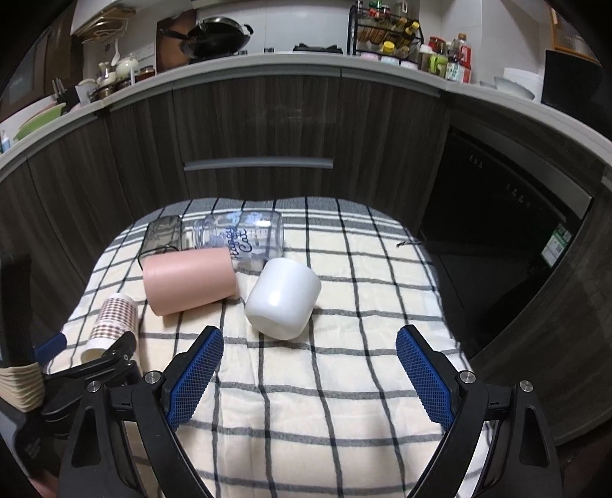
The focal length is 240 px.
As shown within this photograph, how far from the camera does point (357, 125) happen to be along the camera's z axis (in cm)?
68.5

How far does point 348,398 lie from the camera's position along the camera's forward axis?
0.648 ft

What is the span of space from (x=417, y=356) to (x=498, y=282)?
0.564 metres

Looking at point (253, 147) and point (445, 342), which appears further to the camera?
point (253, 147)

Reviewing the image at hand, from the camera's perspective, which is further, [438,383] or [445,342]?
[445,342]

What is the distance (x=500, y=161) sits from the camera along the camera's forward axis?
1.330 ft

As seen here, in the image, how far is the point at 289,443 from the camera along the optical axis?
16.3 centimetres

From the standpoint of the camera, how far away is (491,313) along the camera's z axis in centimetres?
47.0

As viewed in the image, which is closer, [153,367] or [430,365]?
[430,365]

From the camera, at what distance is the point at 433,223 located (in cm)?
81.4

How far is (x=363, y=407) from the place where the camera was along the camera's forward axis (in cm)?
19.1

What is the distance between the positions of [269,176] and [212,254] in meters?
0.656

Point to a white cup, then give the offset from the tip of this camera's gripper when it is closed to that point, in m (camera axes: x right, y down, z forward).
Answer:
(283, 303), offset (-0.025, -0.001, 0.083)

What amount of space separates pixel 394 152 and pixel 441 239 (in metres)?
0.357

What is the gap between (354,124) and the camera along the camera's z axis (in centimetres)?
68.6

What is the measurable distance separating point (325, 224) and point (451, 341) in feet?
0.886

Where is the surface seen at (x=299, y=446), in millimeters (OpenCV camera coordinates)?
(-9, 160, 162)

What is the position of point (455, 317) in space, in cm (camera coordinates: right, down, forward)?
(47.0, 17.2, 64.4)
